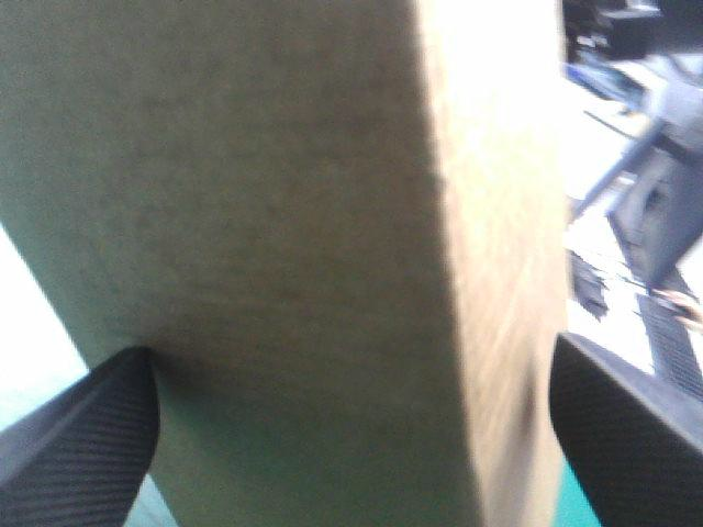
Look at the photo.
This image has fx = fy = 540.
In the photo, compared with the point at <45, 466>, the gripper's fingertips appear higher.
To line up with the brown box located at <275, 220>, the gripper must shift left.
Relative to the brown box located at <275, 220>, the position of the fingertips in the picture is lower.
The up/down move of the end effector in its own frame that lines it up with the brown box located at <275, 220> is 4.5 cm up.
